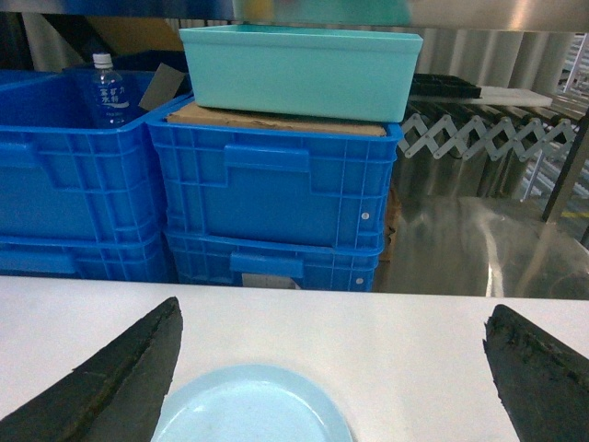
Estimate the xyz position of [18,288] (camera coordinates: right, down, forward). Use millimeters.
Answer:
(-372, 79, 488)

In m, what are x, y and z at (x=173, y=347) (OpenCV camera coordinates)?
(-0.032, 0.030, 0.094)

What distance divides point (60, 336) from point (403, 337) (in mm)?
399

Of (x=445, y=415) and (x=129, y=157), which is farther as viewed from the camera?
(x=129, y=157)

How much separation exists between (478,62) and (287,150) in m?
1.780

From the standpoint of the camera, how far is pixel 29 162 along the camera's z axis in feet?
1.395

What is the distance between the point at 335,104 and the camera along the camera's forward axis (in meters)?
0.491

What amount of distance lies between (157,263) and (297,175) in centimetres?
24.9

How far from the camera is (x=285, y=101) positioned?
50.2 centimetres

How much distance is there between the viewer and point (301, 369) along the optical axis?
1.296 ft

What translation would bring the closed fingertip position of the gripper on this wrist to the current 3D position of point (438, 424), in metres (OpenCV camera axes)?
(0.121, 0.160, 0.243)

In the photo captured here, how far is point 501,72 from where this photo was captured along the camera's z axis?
1.808 m

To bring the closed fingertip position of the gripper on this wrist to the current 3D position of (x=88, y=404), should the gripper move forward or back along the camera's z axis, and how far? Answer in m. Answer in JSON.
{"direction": "back", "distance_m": 0.037}

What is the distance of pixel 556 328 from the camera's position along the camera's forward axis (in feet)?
1.507

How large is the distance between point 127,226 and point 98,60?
1.342 ft

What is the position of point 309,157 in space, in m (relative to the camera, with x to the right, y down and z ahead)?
(0.011, -0.085, 0.437)

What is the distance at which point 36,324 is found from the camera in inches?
17.20

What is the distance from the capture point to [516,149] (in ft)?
4.424

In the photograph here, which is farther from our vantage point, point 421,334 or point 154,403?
point 421,334

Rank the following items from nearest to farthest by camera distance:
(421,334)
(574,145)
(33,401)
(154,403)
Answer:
(33,401), (154,403), (421,334), (574,145)

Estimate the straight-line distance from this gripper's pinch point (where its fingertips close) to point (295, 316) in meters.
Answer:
0.374

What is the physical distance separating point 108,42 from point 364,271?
1.194m

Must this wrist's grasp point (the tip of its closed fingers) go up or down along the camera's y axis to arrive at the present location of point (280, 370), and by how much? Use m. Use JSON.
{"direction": "down", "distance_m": 0.119}

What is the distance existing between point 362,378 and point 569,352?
332 mm

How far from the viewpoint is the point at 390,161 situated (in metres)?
0.445

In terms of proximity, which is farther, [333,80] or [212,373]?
[333,80]

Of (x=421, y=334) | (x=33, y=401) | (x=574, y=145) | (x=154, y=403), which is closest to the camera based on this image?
(x=33, y=401)
